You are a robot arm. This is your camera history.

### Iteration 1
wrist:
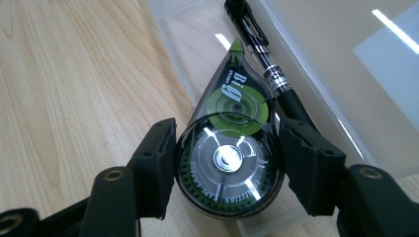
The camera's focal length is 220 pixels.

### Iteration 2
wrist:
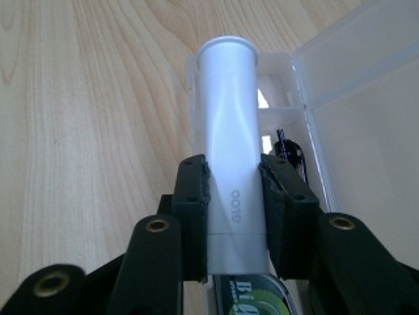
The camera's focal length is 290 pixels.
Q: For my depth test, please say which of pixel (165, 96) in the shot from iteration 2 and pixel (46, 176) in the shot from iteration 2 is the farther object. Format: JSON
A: {"estimate": "pixel (165, 96) in the shot from iteration 2"}
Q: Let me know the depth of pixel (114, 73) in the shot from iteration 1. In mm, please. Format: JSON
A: {"estimate_mm": 161}
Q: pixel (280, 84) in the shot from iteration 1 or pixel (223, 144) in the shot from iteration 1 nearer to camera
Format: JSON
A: {"estimate": "pixel (223, 144) in the shot from iteration 1"}
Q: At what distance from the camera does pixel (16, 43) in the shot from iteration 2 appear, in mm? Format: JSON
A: {"estimate_mm": 202}
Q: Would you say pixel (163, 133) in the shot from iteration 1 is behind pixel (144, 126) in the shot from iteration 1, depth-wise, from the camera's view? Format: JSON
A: {"estimate": false}
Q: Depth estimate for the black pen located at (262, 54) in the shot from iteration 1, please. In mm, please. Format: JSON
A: {"estimate_mm": 144}
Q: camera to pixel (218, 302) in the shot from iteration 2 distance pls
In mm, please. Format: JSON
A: {"estimate_mm": 138}
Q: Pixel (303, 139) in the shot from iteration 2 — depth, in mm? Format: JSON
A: {"estimate_mm": 177}
